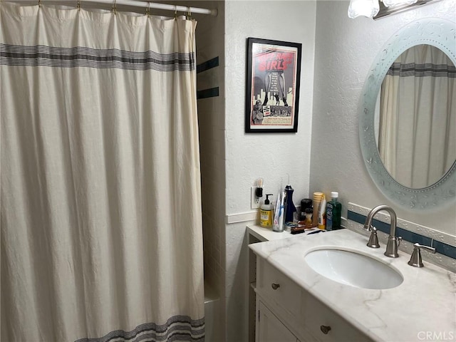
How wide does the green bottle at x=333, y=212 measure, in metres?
Roughly 0.07 metres
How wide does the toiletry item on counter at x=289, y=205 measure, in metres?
Roughly 0.06 metres
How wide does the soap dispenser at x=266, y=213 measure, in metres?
Roughly 0.06 metres
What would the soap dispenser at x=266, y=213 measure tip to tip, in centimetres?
Roughly 18 centimetres
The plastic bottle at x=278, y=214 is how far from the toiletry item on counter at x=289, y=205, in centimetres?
Roughly 13 centimetres
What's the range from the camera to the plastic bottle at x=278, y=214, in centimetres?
Roughly 211 centimetres
